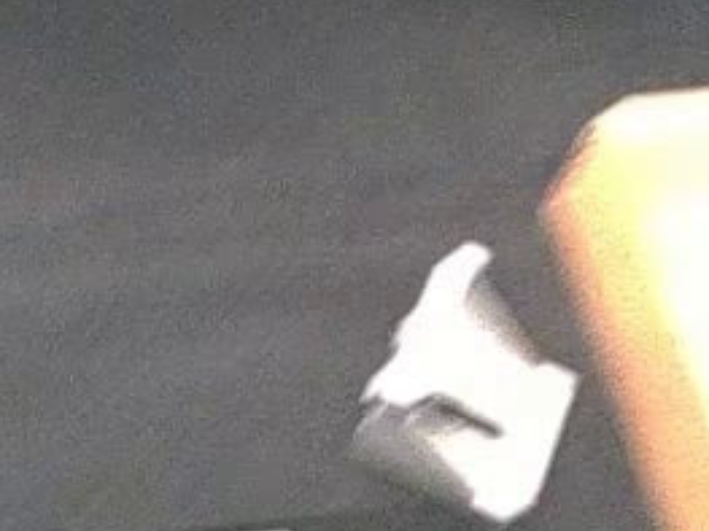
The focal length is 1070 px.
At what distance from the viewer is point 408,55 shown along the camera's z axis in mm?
310

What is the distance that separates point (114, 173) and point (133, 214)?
13 mm

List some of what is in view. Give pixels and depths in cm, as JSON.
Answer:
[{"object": "loose angle iron", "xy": [465, 411], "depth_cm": 25.6}]

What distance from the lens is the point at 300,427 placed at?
9.84 inches

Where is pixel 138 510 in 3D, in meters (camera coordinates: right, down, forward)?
(-0.048, 0.055, 0.233)

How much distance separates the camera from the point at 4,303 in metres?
0.250

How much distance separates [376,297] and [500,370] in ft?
0.114

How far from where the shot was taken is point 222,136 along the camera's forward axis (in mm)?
284

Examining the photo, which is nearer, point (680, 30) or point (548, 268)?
point (548, 268)

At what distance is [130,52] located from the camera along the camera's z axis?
29.2cm

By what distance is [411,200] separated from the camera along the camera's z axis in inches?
11.26

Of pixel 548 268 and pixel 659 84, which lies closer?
pixel 548 268

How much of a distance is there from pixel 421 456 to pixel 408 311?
0.149ft

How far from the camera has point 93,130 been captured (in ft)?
0.910

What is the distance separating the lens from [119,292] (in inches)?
10.11

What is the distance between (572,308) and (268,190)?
0.274ft

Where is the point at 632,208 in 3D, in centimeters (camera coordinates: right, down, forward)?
(6.2, -1.3, 25.2)
